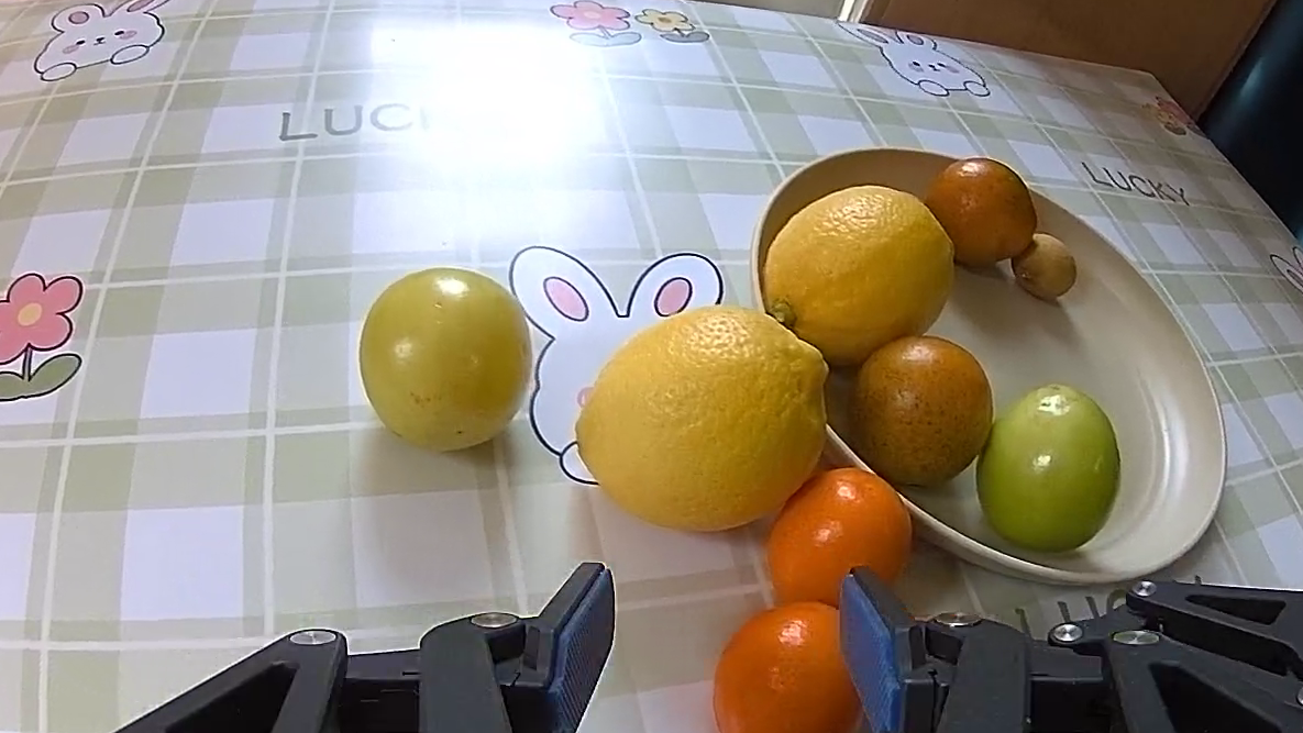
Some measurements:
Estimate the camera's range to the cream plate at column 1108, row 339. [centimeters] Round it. Maybe 32 cm.
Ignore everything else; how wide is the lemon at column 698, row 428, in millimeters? Just about 54 mm.
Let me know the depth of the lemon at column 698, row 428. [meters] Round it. The camera is 0.18 m from the lemon at column 698, row 428.
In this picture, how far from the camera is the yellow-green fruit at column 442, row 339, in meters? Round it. 0.19 m, roughly.
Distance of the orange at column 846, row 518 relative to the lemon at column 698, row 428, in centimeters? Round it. Best guess: 4 cm.
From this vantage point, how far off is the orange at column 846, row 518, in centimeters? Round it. 19 cm from the camera.
